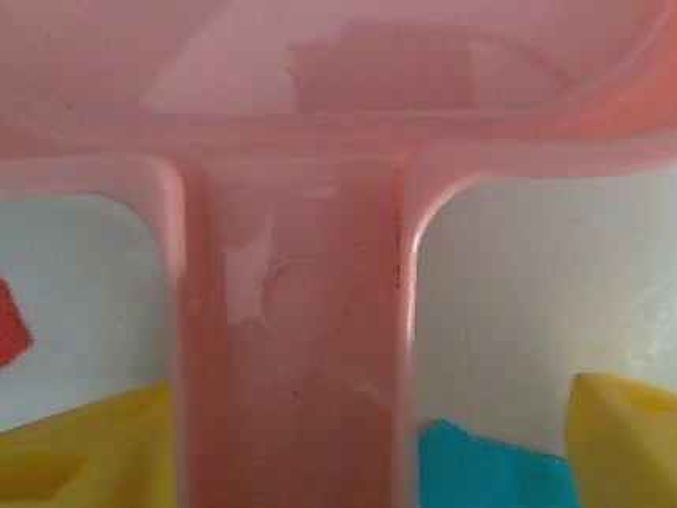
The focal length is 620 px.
Input: please estimate depth for the pink dustpan
Give it in cm. Answer in a sentence.
Output: In camera coordinates, the pink dustpan has a depth of 9.6 centimetres.
Input: Give the lateral move that would center the gripper on the pink dustpan. Give it in cm. Answer in a sentence.
Output: I need to move sideways to line up with the pink dustpan, and the move is 2.0 centimetres to the left.
Input: Seen from my wrist camera, is the pink dustpan above or below my line, and how far? Give it in cm. Answer in a sentence.
Output: In the gripper's own frame, the pink dustpan's up/down displacement from the approach line is 5.2 centimetres up.
